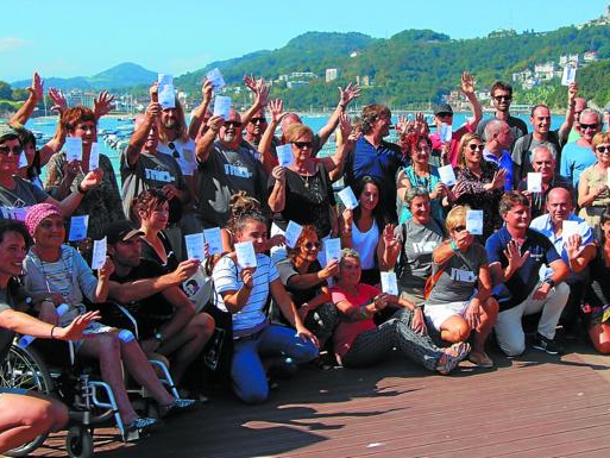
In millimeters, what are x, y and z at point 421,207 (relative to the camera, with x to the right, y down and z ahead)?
(966, -178, 6418)

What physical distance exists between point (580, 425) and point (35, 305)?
3366 mm

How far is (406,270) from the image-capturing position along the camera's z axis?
6647 millimetres

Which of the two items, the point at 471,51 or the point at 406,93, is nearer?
the point at 406,93

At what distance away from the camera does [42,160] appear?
5.84 meters

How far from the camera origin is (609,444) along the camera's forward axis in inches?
180

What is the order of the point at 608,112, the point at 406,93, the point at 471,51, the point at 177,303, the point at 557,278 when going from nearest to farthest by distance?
1. the point at 177,303
2. the point at 557,278
3. the point at 608,112
4. the point at 406,93
5. the point at 471,51

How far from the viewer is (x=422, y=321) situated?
5.99 meters

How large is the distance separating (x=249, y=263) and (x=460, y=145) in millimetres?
2615

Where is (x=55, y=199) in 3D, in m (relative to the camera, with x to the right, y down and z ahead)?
(-1.81, -0.22, 5.55)

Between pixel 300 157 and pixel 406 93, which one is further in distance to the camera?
pixel 406 93

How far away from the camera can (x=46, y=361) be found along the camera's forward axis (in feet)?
14.3

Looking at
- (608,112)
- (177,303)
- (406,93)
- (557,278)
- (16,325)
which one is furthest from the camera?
(406,93)

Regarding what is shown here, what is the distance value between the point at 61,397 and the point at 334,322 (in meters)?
2.32

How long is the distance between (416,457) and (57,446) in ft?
6.81

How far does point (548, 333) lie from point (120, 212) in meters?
3.59

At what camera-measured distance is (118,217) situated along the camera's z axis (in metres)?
5.90

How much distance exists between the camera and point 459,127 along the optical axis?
26.1 ft

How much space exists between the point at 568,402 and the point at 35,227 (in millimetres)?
3635

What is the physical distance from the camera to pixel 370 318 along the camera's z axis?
603 centimetres

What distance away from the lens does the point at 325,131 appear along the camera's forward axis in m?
7.26

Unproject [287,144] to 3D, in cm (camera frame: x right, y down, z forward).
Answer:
(-14, -68, 624)

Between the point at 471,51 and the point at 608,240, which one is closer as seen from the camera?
the point at 608,240
